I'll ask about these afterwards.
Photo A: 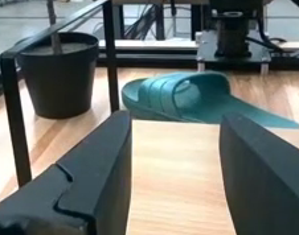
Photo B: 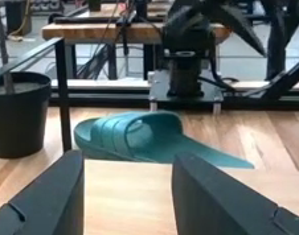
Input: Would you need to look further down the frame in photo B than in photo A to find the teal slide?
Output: yes
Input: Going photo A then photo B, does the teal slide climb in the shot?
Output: no
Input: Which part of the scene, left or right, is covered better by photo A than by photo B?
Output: left
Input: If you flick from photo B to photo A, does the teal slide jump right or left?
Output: right
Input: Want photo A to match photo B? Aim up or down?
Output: up
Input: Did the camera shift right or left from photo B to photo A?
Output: left
